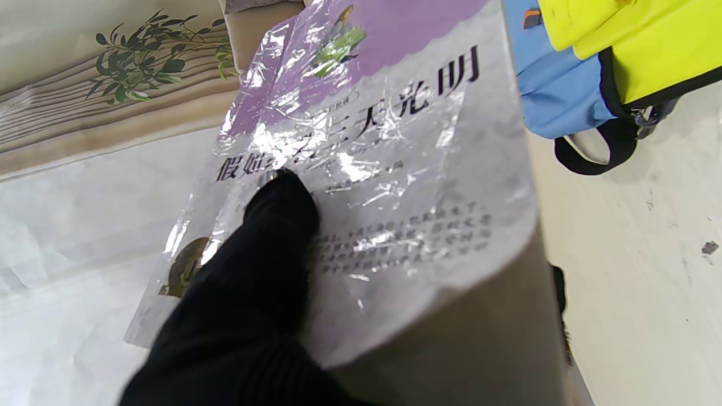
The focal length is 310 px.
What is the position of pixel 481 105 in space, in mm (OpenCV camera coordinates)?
(35, -28, 93)

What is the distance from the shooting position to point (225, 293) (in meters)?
0.066

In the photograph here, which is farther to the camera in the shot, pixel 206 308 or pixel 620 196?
pixel 620 196

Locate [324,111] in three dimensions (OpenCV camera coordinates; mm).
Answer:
(-16, -40, 136)

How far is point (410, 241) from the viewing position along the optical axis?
0.268 feet

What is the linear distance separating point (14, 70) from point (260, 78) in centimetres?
101.3

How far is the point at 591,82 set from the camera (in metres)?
0.262

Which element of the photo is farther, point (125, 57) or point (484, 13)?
point (125, 57)

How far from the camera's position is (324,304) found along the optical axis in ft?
0.272

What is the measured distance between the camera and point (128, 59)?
729 mm

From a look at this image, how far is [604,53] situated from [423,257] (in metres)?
0.264

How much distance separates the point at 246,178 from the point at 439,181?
0.090m

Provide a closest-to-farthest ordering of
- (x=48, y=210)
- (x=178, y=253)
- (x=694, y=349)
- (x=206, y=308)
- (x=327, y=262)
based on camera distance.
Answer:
(x=206, y=308) → (x=327, y=262) → (x=178, y=253) → (x=694, y=349) → (x=48, y=210)

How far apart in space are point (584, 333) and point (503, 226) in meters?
0.491

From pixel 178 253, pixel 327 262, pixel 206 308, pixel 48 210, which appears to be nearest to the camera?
pixel 206 308

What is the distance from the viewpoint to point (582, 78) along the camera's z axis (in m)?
0.268

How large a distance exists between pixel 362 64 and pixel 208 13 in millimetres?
866

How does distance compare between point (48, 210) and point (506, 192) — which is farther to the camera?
point (48, 210)

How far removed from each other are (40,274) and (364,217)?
31.48 inches

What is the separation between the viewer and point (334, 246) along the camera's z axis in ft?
0.304

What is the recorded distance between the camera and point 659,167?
273 mm

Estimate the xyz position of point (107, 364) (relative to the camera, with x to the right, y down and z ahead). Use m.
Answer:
(-0.434, 0.277, 0.500)

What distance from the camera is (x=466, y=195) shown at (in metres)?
0.082
